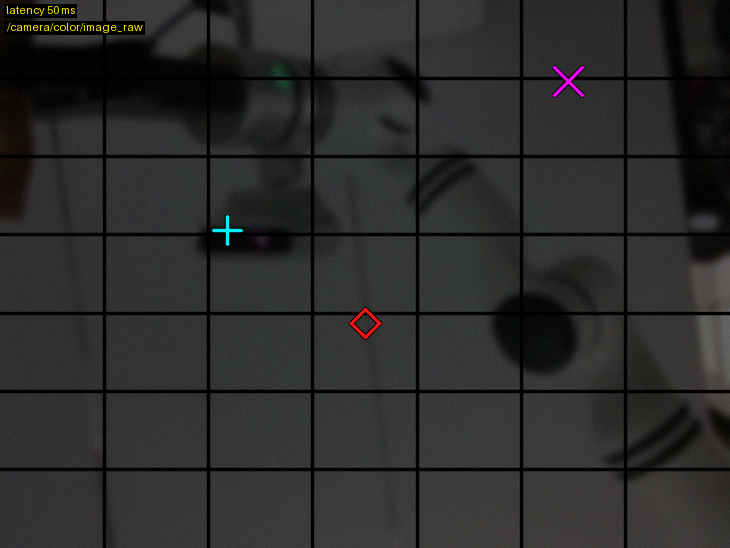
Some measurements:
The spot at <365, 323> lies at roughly 0.864 m from the camera.
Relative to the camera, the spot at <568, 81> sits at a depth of 0.840 m.
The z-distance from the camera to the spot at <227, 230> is 0.499 m.
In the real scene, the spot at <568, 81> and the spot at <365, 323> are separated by 0.384 m, point to point.
